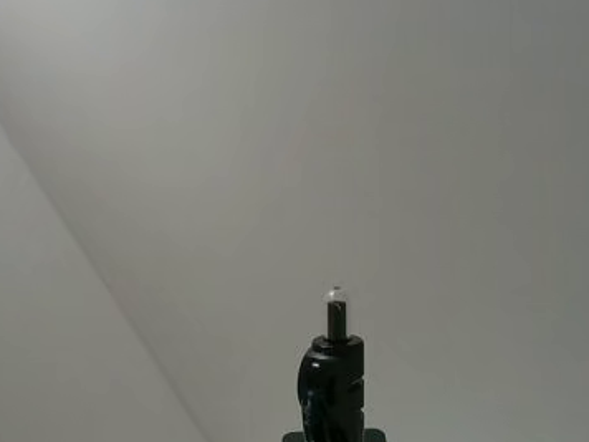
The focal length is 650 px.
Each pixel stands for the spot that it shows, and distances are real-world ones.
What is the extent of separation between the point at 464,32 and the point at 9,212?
0.716 m

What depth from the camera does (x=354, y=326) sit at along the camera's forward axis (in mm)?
542

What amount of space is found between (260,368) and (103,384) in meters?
0.301

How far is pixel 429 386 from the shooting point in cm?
51.0

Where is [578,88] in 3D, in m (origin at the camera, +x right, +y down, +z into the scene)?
(0.134, -0.062, 0.305)

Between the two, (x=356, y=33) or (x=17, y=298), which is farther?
(x=17, y=298)

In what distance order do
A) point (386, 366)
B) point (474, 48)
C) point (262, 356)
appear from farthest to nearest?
point (262, 356)
point (386, 366)
point (474, 48)

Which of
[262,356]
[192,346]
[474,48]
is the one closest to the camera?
[474,48]

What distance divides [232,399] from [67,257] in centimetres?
31.2

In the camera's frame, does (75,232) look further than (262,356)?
Yes

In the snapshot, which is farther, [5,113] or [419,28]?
[5,113]

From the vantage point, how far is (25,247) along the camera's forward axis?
2.879ft

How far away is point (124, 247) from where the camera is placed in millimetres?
815

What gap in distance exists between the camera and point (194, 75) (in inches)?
20.83

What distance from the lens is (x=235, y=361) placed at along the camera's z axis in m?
0.755

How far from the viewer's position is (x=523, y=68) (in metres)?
0.321

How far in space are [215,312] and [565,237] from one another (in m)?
0.449

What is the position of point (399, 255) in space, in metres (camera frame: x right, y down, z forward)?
(0.074, 0.025, 0.457)

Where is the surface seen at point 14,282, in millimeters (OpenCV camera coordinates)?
(-367, 81, 862)

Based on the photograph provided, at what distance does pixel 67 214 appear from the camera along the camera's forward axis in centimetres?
90.8

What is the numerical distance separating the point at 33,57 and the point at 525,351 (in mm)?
591

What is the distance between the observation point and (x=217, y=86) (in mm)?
513

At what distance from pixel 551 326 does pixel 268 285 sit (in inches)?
11.26
